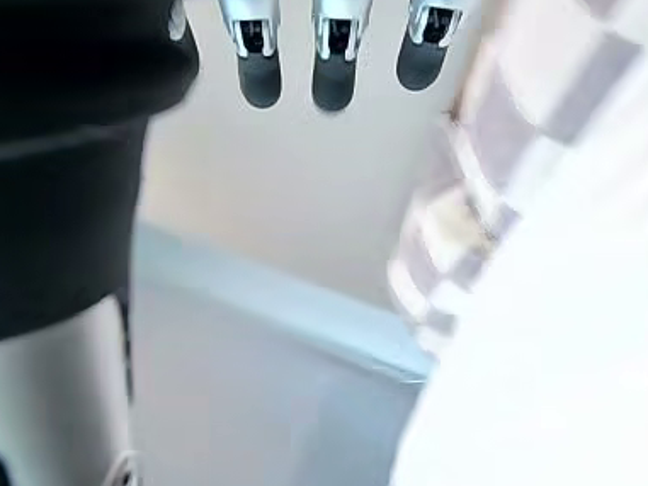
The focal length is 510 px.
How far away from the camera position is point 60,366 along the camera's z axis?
0.224 ft

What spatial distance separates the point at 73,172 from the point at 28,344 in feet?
0.079

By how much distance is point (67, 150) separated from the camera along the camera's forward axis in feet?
0.175

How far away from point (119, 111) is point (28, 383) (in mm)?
39

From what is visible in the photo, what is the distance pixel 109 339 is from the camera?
0.074 metres

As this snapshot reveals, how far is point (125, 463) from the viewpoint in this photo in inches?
3.40

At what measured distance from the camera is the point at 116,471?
0.083m

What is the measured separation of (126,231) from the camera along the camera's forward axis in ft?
0.220

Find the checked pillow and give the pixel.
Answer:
(540, 87)

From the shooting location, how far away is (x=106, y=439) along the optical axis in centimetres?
7.9

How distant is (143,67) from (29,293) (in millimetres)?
30

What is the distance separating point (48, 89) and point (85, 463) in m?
0.057

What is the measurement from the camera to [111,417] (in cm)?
8.0

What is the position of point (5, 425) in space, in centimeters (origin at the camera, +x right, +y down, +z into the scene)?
(-4.3, 2.5, 6.9)

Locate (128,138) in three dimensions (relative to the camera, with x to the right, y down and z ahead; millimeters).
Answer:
(-23, -12, 58)
